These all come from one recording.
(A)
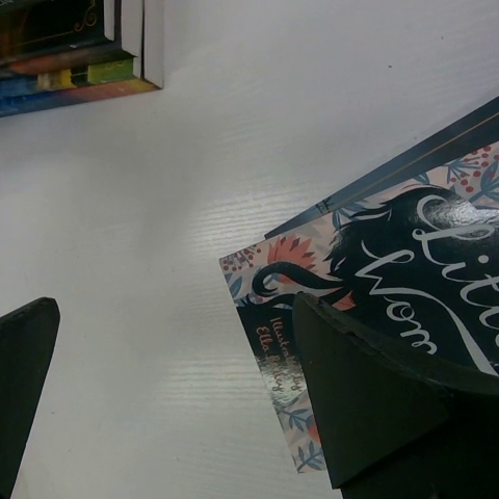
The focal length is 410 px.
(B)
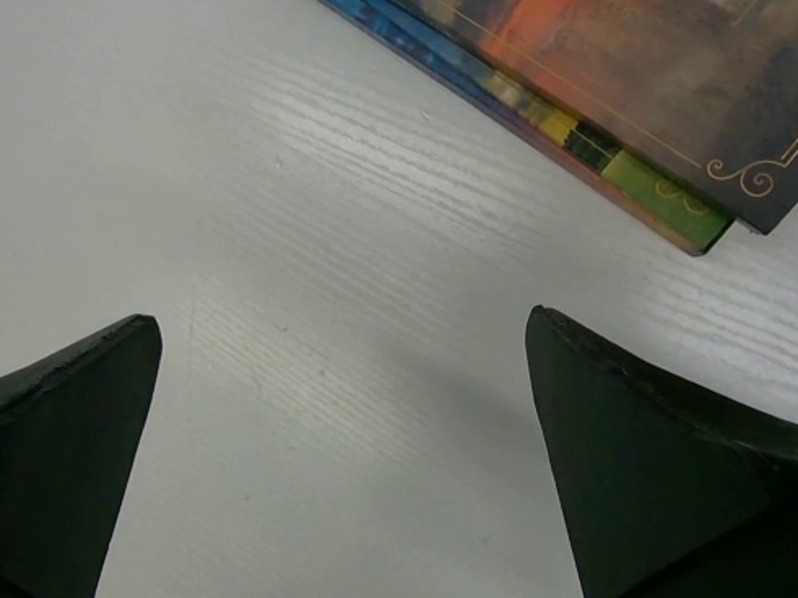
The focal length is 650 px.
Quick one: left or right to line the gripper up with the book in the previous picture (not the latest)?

left

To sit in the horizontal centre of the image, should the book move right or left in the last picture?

left

